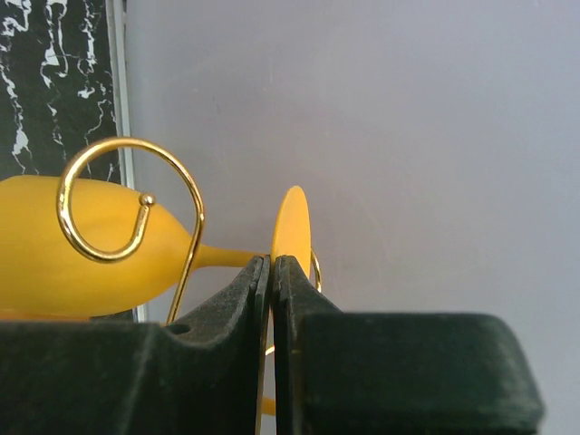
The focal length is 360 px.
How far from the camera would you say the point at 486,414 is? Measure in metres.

0.029

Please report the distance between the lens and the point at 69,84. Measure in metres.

0.423

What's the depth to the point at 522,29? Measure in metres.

0.241

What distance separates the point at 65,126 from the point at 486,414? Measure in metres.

0.497

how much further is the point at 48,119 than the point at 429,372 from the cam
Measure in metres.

0.372

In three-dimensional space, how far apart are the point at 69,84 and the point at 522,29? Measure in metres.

0.463

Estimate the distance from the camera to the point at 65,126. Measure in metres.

0.418

